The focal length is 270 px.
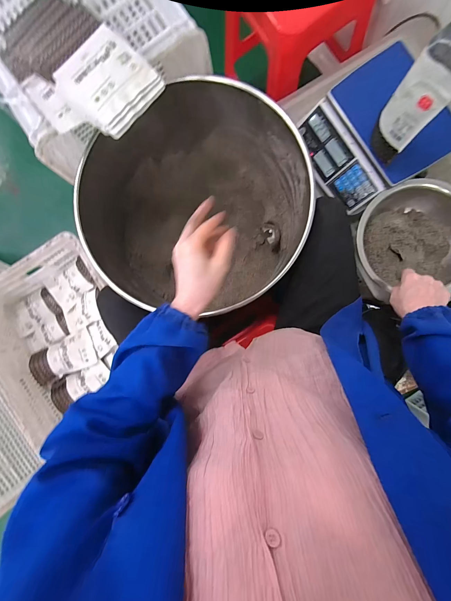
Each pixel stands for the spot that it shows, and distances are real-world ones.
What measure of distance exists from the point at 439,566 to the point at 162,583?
165 millimetres

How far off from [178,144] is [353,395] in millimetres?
860

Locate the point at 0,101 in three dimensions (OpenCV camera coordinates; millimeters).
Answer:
(-485, -430, 578)

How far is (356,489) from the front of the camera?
199 millimetres

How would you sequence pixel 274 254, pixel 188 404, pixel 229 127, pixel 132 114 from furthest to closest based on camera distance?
pixel 274 254 > pixel 229 127 > pixel 132 114 > pixel 188 404

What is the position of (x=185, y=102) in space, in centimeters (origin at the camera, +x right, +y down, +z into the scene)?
(-11.8, -57.9, 78.2)

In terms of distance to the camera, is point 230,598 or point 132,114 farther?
point 132,114

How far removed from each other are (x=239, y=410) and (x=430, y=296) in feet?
1.33

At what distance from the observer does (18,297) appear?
3.088 feet

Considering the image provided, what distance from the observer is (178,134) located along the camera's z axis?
32.43 inches

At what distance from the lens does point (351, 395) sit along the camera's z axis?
276 millimetres

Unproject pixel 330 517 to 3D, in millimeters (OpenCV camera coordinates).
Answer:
(73, 150, 185)

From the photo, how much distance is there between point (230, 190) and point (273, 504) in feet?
2.79

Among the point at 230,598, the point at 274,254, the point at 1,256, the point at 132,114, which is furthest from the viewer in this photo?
the point at 1,256

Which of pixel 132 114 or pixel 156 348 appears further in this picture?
pixel 132 114

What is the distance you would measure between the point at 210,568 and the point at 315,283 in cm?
46.7

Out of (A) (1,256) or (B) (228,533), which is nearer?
(B) (228,533)

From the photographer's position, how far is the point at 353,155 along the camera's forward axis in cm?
62.8

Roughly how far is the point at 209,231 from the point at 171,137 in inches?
23.64

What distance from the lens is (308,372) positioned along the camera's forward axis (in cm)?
38.2

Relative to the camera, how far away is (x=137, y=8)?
0.55 metres

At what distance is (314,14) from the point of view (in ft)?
2.21

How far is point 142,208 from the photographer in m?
0.84
